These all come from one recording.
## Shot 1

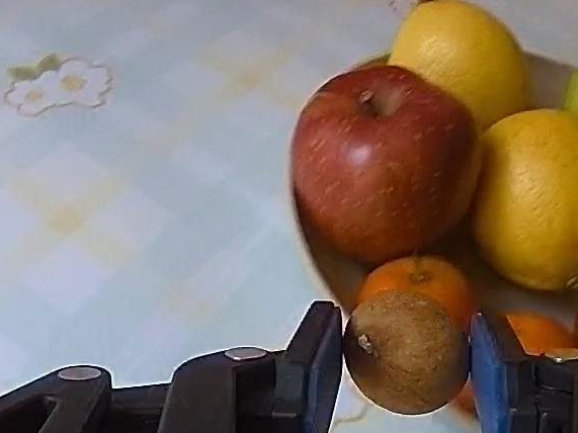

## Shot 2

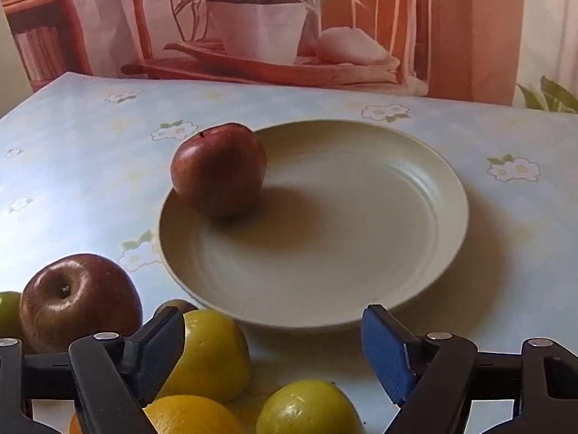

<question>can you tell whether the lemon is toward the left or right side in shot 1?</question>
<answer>right</answer>
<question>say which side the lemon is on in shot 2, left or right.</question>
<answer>left</answer>
